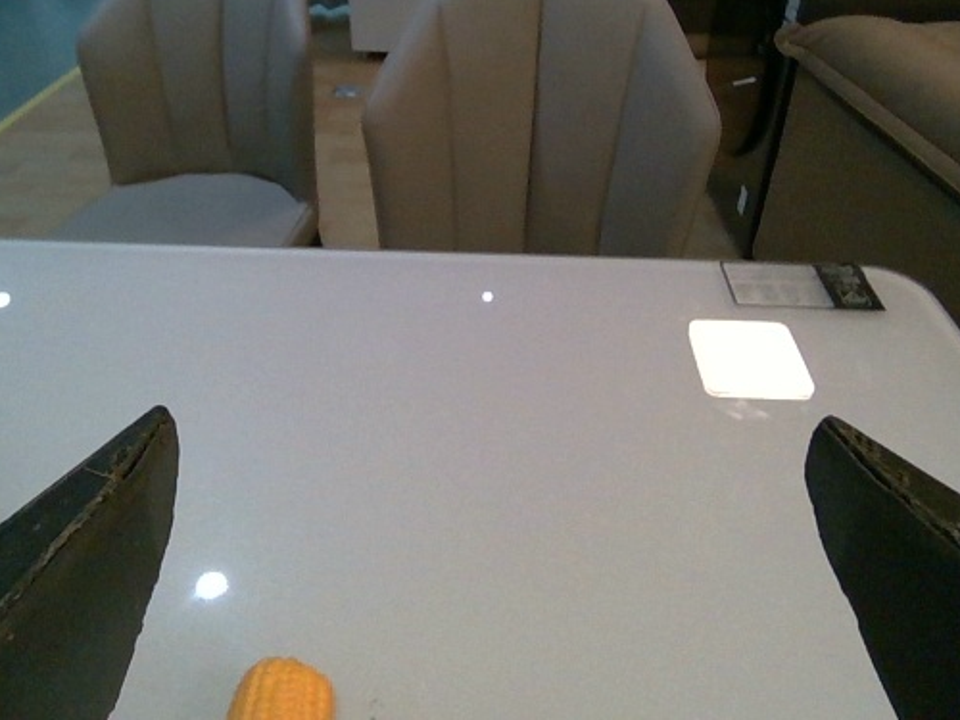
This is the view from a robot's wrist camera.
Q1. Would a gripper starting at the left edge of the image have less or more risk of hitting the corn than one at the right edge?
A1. More

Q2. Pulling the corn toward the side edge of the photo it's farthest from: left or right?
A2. Right

